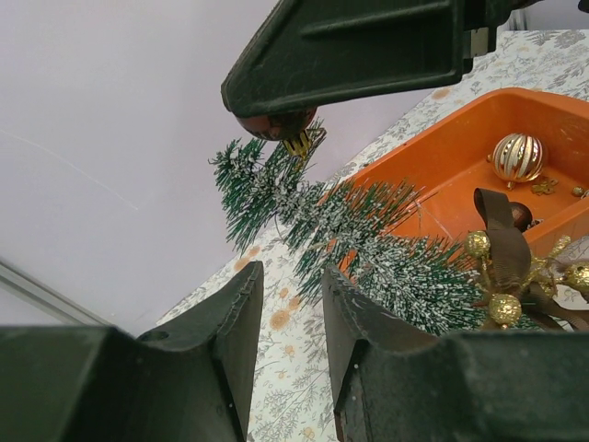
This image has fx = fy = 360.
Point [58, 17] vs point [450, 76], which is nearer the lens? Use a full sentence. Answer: From the camera's viewpoint, the closer of point [58, 17] and point [450, 76] is point [450, 76].
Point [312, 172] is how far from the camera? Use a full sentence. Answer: Measured from the camera, point [312, 172] is 82.3 cm away.
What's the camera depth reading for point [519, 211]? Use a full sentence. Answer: Seen from the camera, point [519, 211] lies at a depth of 48.0 cm.
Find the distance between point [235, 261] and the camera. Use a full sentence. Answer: Along the camera's viewing axis, point [235, 261] is 81.6 cm out.
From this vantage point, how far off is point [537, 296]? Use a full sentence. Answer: Seen from the camera, point [537, 296] lies at a depth of 17.0 cm.
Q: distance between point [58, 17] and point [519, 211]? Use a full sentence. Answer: As the crow flies, point [58, 17] to point [519, 211] is 70.4 cm.
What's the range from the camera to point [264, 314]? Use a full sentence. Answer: The camera's distance to point [264, 314] comes out to 66.1 cm.
